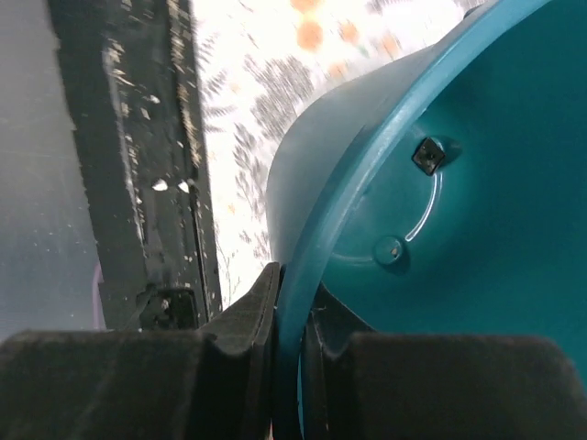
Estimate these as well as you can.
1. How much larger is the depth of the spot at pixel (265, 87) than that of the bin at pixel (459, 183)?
13.6 cm.
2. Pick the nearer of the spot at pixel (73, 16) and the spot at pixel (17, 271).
The spot at pixel (73, 16).
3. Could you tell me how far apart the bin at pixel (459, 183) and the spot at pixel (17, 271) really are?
49.2 cm.
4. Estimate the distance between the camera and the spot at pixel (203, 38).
36.0 cm.
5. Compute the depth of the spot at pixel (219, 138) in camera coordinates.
38.7 cm.
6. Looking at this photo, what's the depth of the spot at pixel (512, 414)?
3.0 cm.
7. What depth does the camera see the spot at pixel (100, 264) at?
42.8 cm.
